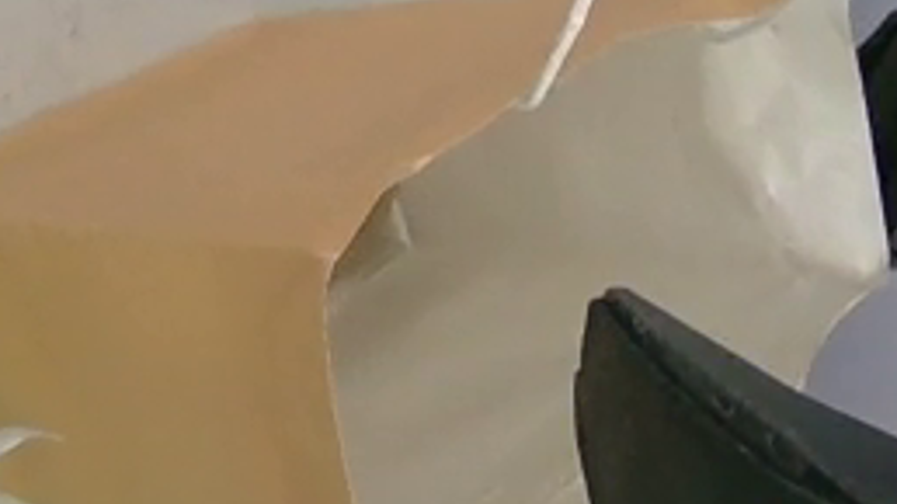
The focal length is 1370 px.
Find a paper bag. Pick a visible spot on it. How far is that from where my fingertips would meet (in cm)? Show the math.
Where the fingertips would meet: at (200, 308), depth ≈ 14.9 cm
Paper bag: at (290, 272), depth ≈ 29.2 cm
Ahead = object depth - fingertip depth = 29.2 - 14.9 = 14.3 cm
Right of the fingertips ≈ 1.4 cm
Down from the fingertips ≈ 0.9 cm
Straight-line distance = √(ahead² + right² + down²) = √(14.3² + 1.4² + 0.9²) = 14.4 cm
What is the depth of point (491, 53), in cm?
36.8
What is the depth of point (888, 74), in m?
0.500
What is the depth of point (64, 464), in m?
0.422
